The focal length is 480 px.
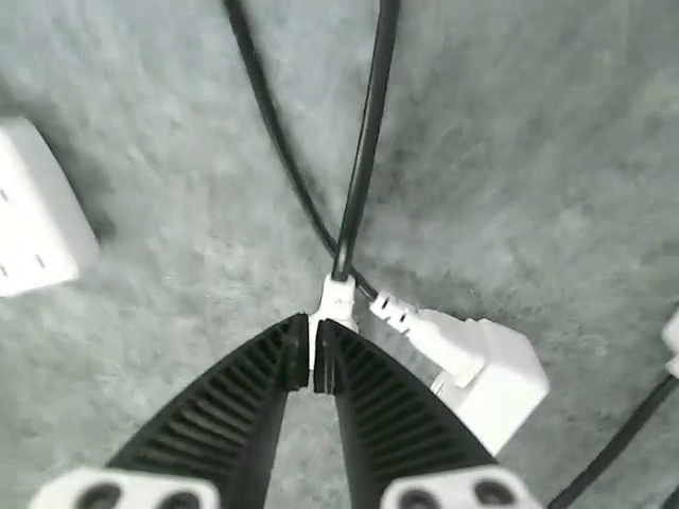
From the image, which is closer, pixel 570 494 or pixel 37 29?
pixel 37 29

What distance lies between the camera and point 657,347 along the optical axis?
17.2 centimetres

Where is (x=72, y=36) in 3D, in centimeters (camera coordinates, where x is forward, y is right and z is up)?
(15.2, -8.2, 6.7)

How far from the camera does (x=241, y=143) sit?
154 millimetres

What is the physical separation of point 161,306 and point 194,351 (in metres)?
0.02

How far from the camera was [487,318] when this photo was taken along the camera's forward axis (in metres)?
0.17

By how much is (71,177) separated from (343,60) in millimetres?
100

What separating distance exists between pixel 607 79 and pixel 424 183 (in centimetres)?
5.8

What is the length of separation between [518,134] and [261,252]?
91 millimetres

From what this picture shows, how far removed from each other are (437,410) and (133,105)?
131 mm

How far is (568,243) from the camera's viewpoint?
0.517ft

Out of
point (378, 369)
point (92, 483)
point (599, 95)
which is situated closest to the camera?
point (92, 483)

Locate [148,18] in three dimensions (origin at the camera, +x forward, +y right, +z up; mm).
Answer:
(146, -56, 70)

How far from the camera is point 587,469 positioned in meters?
0.20

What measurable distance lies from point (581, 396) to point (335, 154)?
13.0 centimetres

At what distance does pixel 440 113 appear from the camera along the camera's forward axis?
14.3 centimetres

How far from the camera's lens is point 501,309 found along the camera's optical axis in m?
0.17

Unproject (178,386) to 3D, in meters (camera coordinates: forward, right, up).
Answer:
(0.192, -0.062, -0.054)

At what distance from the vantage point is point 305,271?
167mm

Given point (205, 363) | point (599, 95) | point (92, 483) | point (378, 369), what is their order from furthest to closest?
point (205, 363) > point (599, 95) > point (378, 369) > point (92, 483)

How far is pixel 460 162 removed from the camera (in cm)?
14.8

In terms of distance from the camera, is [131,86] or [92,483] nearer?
[92,483]

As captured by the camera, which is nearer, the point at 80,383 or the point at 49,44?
the point at 49,44
